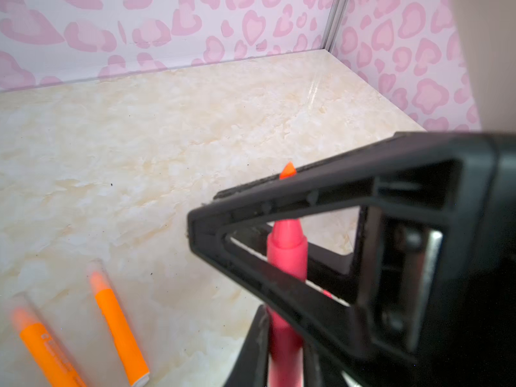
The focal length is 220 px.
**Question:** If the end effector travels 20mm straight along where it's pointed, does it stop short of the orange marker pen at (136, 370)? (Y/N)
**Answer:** Y

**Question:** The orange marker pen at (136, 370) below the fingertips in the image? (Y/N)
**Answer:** Y

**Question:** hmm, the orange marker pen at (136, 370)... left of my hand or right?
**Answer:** left

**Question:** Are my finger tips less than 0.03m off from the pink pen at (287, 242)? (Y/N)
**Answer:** N

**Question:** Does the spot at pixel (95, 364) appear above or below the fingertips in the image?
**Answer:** below

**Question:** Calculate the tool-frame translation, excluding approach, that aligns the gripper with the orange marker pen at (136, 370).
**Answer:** 138mm left, 144mm down

